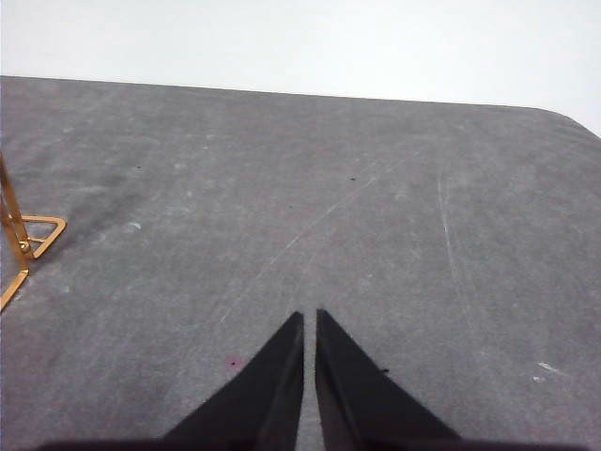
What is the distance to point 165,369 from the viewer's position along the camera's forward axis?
9.02 inches

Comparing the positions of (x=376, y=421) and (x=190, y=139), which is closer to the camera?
(x=376, y=421)

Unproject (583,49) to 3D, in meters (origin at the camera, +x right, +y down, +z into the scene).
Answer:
(0.400, -0.254, 0.615)

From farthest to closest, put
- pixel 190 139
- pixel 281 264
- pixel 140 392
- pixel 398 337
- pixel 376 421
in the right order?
pixel 190 139, pixel 281 264, pixel 398 337, pixel 140 392, pixel 376 421

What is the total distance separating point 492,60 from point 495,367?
1.725 ft

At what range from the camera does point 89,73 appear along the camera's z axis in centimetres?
63.4

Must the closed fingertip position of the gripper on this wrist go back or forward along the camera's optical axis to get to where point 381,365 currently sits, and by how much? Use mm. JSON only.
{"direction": "forward", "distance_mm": 116}

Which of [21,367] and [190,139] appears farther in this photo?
[190,139]

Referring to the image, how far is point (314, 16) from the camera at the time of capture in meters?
0.594

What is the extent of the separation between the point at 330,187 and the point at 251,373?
33.3 cm

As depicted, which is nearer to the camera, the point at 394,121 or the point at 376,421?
the point at 376,421

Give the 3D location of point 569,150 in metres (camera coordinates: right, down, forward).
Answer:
(0.328, -0.092, 0.534)

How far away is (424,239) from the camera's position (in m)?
0.346

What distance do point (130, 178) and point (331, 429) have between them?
0.364 m

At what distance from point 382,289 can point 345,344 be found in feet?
0.651

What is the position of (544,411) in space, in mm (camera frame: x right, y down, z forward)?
(123, 98, 221)

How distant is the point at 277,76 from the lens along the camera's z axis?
635 mm

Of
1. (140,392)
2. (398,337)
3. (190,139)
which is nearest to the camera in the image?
(140,392)

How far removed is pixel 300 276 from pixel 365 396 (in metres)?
0.222

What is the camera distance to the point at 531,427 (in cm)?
21.3

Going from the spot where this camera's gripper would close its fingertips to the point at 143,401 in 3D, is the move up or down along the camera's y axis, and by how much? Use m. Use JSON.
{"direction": "down", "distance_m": 0.059}

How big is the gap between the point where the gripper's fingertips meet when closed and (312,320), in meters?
0.144

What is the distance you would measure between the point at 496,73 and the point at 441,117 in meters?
0.112

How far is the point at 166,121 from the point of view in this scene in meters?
0.534

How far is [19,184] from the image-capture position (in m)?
0.383

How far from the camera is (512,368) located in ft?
0.799

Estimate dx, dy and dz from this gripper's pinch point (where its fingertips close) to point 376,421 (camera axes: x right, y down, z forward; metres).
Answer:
(0.010, 0.003, -0.053)
